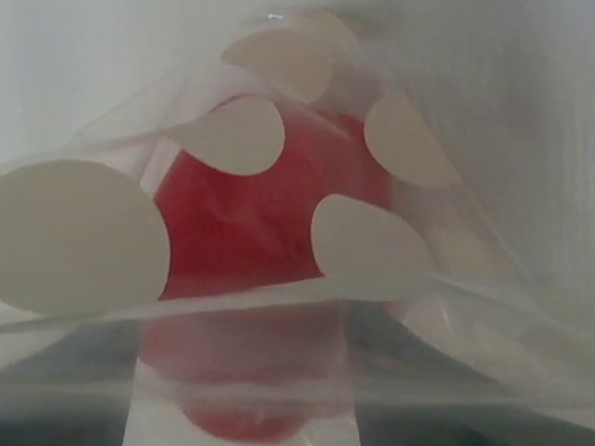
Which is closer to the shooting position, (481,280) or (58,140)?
(481,280)

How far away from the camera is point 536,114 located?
6.81 inches

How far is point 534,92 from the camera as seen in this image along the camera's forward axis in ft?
0.564

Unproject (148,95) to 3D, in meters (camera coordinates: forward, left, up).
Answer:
(0.230, 0.058, 0.050)

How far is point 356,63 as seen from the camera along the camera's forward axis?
191mm

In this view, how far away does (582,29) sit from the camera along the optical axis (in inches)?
6.46

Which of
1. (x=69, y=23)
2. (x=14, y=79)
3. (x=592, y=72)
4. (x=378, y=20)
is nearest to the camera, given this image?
(x=592, y=72)

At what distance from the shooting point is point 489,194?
0.182 meters

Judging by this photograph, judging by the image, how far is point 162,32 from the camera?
222 mm

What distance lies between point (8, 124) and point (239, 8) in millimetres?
134

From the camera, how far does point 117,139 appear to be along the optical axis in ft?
0.774

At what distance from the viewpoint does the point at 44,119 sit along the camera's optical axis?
258mm

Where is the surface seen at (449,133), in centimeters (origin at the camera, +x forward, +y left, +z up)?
(18.4, -4.6, 2.7)

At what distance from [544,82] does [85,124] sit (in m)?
0.176

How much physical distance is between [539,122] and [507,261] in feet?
0.135

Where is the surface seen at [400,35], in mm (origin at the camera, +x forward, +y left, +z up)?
(185, -31, 57)

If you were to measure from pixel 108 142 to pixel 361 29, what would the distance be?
11.2 cm

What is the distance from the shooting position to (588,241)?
0.173 m

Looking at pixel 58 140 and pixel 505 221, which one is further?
pixel 58 140

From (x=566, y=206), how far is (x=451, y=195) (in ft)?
0.104

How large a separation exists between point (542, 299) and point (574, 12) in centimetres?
8.0

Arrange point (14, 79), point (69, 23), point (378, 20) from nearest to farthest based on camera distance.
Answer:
point (378, 20) < point (69, 23) < point (14, 79)
